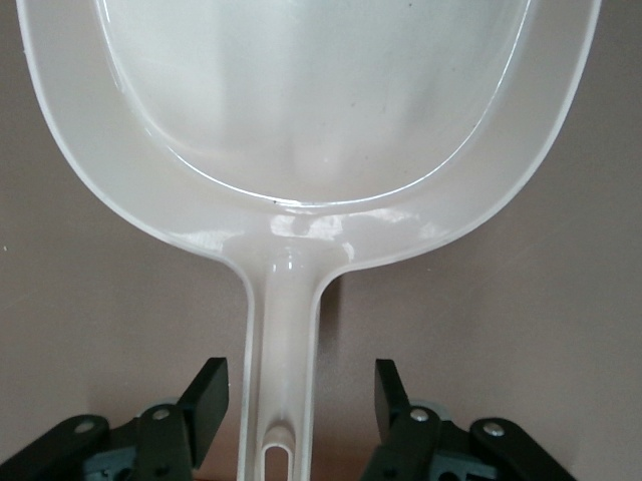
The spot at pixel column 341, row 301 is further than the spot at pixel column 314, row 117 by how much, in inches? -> About 1.4 inches.
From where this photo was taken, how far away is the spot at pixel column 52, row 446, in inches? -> It's roughly 3.8 inches from the lens.
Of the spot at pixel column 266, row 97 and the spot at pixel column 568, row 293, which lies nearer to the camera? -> The spot at pixel column 266, row 97 is closer to the camera.
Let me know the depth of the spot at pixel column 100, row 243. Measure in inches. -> 8.8 inches from the camera.
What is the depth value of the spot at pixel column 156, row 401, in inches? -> I'd estimate 10.1 inches.
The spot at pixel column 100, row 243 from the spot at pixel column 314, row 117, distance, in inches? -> Just about 5.6 inches.
